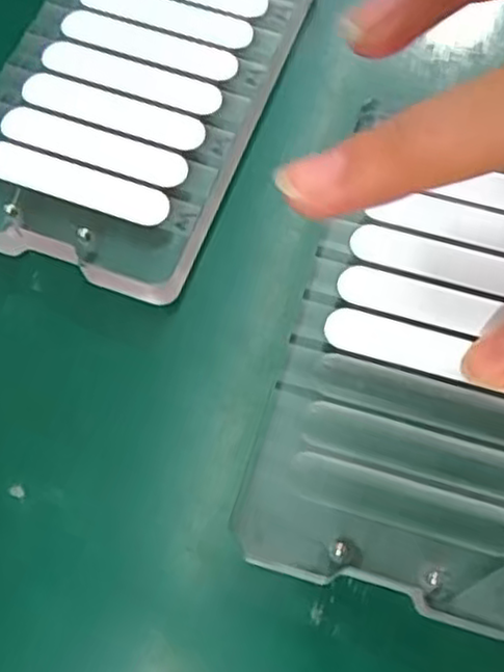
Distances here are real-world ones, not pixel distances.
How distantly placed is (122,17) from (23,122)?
0.142 ft

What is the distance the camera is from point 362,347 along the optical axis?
6.78 inches

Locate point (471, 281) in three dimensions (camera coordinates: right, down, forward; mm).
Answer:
(53, -13, 177)

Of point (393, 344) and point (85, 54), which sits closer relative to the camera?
point (393, 344)

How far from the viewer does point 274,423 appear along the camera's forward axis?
166 millimetres

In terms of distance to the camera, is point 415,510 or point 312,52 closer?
point 415,510

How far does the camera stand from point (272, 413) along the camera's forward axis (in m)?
0.167

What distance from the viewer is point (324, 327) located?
175 millimetres

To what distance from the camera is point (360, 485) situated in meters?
0.161

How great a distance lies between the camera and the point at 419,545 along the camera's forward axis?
0.155 m

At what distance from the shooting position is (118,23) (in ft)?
0.690

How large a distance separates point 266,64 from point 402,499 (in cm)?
12.3

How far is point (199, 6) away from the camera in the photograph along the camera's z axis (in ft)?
0.696

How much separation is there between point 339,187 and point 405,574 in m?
0.081

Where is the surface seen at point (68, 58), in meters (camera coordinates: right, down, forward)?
(-0.051, -0.077, 0.206)

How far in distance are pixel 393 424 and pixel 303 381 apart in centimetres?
2.2

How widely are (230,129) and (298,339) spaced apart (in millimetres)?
62

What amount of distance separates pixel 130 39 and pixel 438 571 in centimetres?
16.2

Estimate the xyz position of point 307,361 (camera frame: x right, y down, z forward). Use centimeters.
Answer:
(1.3, 0.6, 17.2)

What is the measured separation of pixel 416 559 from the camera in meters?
0.154

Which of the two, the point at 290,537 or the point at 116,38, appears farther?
the point at 116,38
